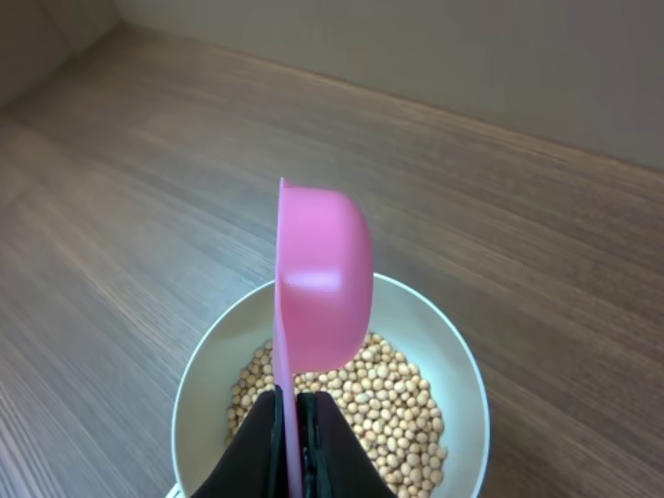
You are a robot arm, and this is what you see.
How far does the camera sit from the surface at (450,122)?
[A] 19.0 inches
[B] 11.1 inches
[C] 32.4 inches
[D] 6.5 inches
A
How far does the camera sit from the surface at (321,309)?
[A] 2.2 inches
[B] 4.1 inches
B
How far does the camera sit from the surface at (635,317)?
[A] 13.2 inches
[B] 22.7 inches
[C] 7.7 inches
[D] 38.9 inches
A
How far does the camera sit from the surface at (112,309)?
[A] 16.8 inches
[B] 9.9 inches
A
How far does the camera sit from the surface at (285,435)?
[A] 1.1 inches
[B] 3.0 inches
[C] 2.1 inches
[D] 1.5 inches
B
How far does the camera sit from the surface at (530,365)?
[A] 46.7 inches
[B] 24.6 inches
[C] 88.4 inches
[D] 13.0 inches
D
